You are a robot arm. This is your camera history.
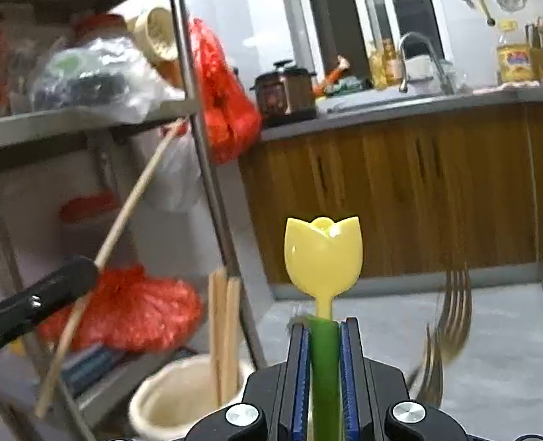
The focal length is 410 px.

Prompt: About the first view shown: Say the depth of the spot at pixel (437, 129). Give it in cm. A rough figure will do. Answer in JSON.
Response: {"result_cm": 142}

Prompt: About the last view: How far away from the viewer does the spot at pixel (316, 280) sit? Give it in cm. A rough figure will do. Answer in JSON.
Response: {"result_cm": 13}

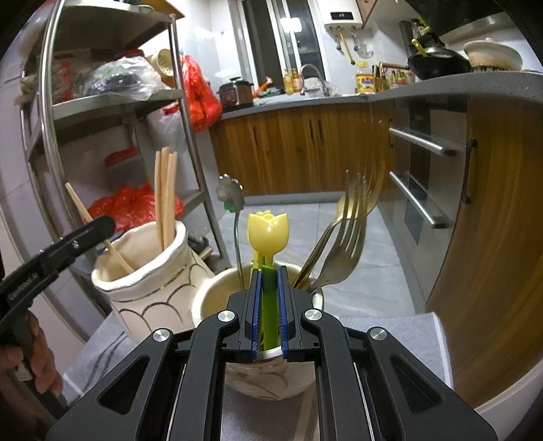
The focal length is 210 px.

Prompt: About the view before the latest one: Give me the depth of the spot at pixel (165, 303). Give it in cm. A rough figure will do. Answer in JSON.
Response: {"result_cm": 77}

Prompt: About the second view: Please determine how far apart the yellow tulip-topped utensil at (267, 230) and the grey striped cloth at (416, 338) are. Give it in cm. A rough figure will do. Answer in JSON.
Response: {"result_cm": 18}

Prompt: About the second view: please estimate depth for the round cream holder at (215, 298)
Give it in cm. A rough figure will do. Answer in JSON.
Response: {"result_cm": 13}

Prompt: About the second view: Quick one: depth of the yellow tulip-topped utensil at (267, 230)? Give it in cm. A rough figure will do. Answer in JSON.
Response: {"result_cm": 12}

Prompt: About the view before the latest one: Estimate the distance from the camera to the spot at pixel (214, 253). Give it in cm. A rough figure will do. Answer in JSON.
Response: {"result_cm": 155}

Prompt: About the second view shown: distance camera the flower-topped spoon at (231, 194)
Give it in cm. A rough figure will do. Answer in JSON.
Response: {"result_cm": 15}

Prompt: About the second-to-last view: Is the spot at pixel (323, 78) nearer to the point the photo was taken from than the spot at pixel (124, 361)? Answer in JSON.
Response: {"result": false}

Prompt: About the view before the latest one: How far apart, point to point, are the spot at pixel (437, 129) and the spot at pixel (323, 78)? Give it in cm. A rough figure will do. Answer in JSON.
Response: {"result_cm": 99}

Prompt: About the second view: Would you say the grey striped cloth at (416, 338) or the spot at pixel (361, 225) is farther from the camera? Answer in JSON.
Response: {"result": "grey striped cloth at (416, 338)"}

